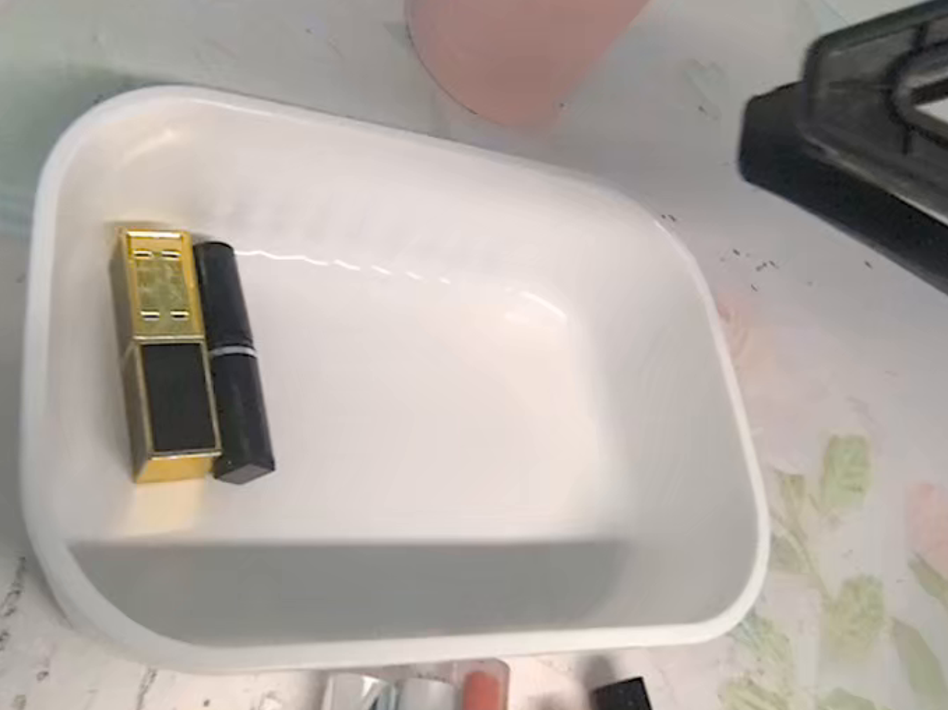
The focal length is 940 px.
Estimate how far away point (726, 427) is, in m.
0.346
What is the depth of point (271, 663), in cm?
23.6
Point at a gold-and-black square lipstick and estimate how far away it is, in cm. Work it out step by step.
Position in the image: (158, 279)
Endpoints: (152, 227), (177, 479)
Size in pixels = √((177 − 152)² + (479 − 227)²) = 253 px
Real size ≈ 7.9 cm
Distance from the camera = focal length × real size / size in pixels = 940 × 7.9 / 253 = 29.4 cm
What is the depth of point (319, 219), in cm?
35.0
